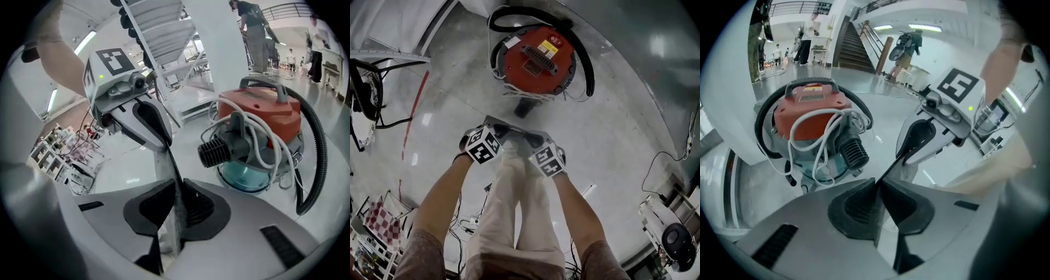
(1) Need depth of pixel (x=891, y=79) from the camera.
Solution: 2.005 metres
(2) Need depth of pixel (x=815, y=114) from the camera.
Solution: 0.117 metres
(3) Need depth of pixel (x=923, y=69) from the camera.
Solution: 1.832 metres
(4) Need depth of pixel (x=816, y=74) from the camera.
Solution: 0.808 metres
